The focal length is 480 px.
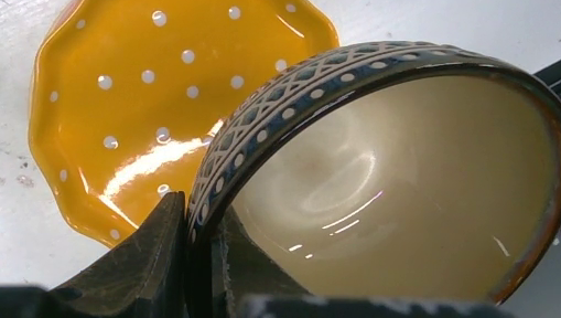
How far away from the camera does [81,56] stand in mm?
259

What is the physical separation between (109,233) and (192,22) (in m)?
0.137

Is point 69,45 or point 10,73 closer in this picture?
point 69,45

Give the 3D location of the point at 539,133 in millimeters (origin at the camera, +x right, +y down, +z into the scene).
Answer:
(67, -7, 134)

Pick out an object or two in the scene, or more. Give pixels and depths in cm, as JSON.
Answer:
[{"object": "bowl", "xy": [403, 178], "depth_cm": 17.1}, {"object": "plate", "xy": [161, 89], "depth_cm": 28.2}]

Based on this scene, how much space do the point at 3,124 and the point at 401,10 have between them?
12.34 inches

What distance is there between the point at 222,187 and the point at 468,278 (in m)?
0.104

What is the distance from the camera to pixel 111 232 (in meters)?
0.283

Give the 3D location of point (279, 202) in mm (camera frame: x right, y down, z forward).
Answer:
(-1, 15, 168)

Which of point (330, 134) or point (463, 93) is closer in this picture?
point (463, 93)

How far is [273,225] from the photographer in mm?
169

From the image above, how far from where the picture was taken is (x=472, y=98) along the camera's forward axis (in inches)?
5.44

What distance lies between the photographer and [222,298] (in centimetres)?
7.1

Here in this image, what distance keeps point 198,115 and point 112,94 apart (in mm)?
54

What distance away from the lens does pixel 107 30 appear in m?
0.260

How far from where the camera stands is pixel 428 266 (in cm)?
17.3

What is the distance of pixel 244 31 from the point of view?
290mm

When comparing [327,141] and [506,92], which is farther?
[327,141]
